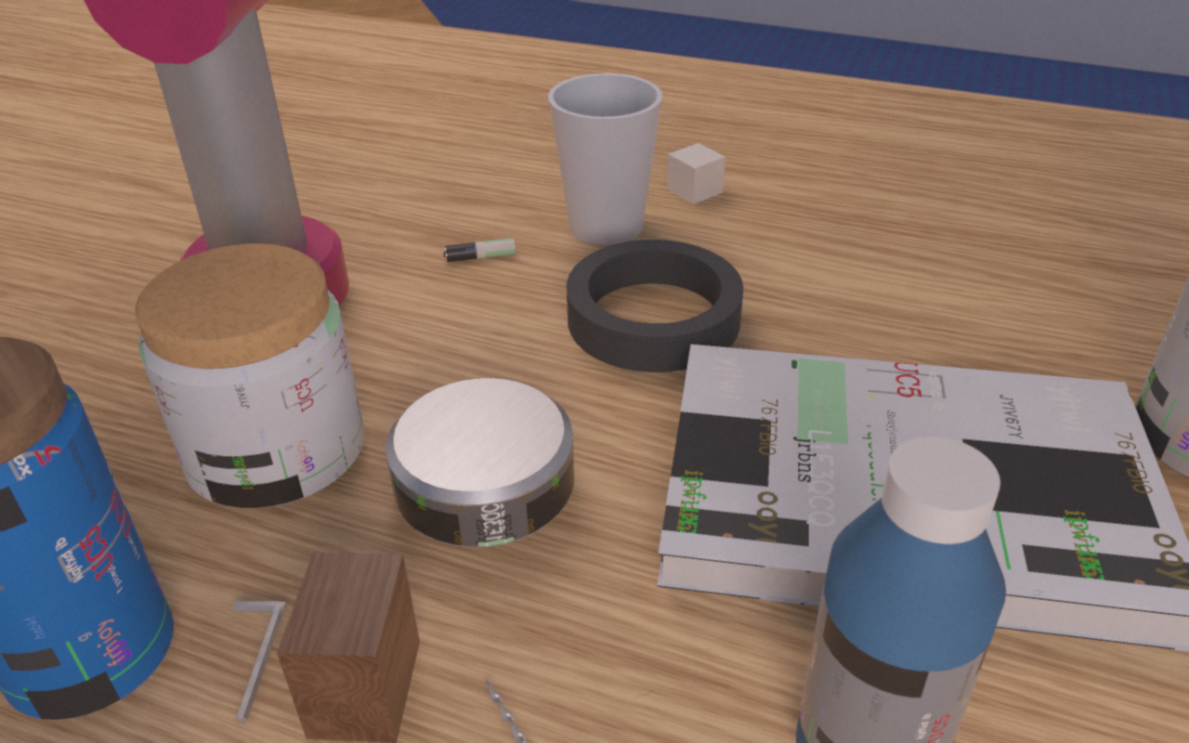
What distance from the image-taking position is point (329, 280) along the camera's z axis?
22.67 inches

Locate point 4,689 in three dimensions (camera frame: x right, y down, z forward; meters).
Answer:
(-0.217, 0.117, 0.368)

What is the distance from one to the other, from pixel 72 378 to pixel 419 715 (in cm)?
30.3

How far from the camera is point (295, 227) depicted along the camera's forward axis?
568mm

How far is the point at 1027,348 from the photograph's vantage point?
55.5cm

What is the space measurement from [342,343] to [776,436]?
0.673ft

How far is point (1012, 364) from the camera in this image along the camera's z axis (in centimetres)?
54.4

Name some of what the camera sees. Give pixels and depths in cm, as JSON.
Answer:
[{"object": "bottle", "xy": [908, 604], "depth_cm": 28.6}]

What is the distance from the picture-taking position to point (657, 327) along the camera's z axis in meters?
0.54

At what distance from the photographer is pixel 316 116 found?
2.678ft

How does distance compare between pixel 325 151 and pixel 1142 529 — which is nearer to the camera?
pixel 1142 529

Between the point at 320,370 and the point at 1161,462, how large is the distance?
39.8 centimetres

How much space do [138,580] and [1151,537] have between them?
404 mm

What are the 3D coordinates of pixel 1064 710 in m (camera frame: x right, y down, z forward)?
(0.177, 0.128, 0.377)

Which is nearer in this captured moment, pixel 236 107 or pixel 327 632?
pixel 327 632

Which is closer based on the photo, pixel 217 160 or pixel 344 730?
pixel 344 730

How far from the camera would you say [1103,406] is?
483mm

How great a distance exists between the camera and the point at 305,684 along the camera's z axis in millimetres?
351
